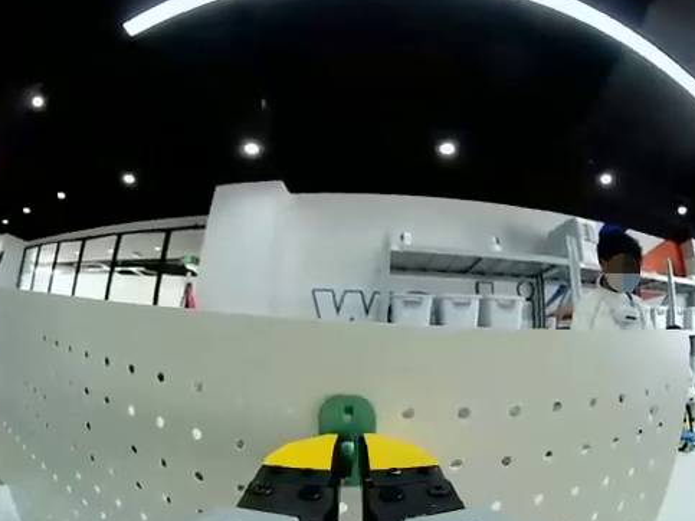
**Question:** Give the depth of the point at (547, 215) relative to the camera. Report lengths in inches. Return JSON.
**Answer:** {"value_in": 107.5}

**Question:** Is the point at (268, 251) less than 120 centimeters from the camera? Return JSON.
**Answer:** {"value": false}

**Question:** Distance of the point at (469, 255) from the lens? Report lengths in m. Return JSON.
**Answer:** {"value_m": 2.102}

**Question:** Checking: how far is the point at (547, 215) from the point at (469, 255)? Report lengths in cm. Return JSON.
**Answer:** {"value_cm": 146.9}

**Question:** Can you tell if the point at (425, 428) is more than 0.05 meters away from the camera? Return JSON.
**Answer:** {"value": true}

